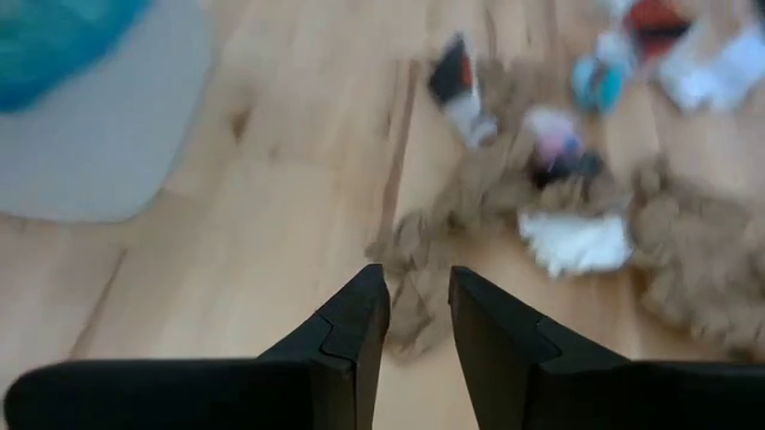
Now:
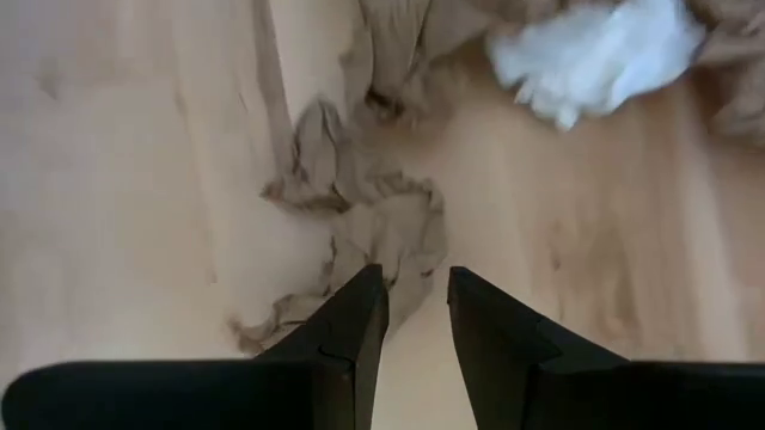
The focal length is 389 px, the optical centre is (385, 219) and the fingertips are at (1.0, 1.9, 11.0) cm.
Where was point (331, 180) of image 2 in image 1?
[412, 253]
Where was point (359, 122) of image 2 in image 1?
[436, 231]
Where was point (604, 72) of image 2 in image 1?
[577, 250]
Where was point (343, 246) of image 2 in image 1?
[407, 290]
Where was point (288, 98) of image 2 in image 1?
[397, 207]
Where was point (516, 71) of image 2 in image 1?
[530, 230]
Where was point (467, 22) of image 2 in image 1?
[508, 196]
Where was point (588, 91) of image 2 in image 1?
[568, 258]
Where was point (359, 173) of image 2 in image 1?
[430, 255]
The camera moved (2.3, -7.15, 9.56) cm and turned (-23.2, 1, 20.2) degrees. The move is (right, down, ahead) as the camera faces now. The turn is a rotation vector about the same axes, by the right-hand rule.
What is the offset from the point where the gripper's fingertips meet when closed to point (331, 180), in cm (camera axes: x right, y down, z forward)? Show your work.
Match in image 1: (412, 253)
Lens distortion: small
With the camera's turn undone = (412, 253) rotated by (23.2, -1, -20.2) degrees = (388, 83)
Parallax in y = 83 - 180 = -97 px
Pixels from centre = 83 - 219 = -136 px
Depth = (focal length × move down - pixels from centre × move ahead) / parallax = (389 × (-7.15) - (-136) × 9.56) / (-97) = (-2781.35 - (-1300.16)) / (-97) = -1481.19 / (-97) = 15.3 cm
Right of the camera = (x - centre x) × depth / focal length = (331 - 385) × 15.3 / 389 = -2.1 cm
Down from the camera = (y - centre y) × depth / focal length = (180 - 219) × 15.3 / 389 = -1.5 cm
Offset = (right, down, depth) - fingertips = (-2.1, -1.5, 15.3) - (1.0, 1.9, 11.0) = (-3.1, -3.4, 4.3) cm
Is that point where the fingertips would close? no
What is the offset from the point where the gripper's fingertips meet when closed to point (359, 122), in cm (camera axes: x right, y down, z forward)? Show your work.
Match in image 1: (436, 231)
Lens distortion: small
With the camera's turn undone = (436, 231) rotated by (23.2, -1, -20.2) degrees = (405, 50)
Parallax in y = 50 - 122 = -72 px
Pixels from centre = 50 - 219 = -169 px
Depth = (focal length × move down - pixels from centre × move ahead) / parallax = (389 × (-7.15) - (-169) × 9.56) / (-72) = (-2781.35 - (-1615.64)) / (-72) = -1165.71 / (-72) = 16.2 cm
Right of the camera = (x - centre x) × depth / focal length = (359 - 385) × 16.2 / 389 = -1.1 cm
Down from the camera = (y - centre y) × depth / focal length = (122 - 219) × 16.2 / 389 = -4.0 cm
Offset = (right, down, depth) - fingertips = (-1.1, -4.0, 16.2) - (1.0, 1.9, 11.0) = (-2.1, -5.9, 5.2) cm
Is that point where the fingertips would close? no
